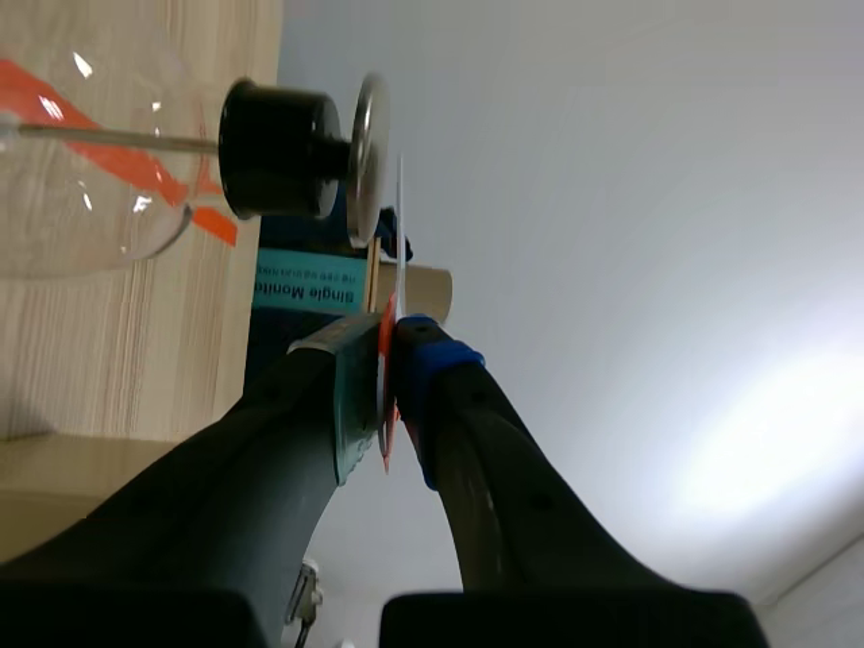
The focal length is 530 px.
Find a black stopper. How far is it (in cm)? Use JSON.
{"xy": [284, 151], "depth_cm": 14.1}
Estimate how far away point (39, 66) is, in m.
0.23
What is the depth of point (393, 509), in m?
1.80
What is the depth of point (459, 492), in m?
0.08
